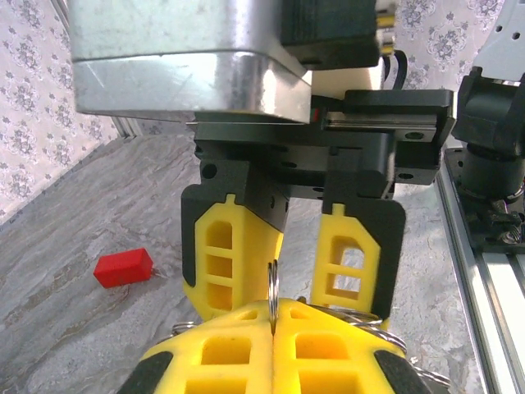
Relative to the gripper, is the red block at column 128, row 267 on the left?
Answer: Yes
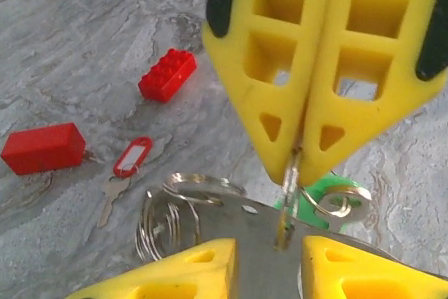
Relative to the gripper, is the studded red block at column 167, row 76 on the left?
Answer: Yes
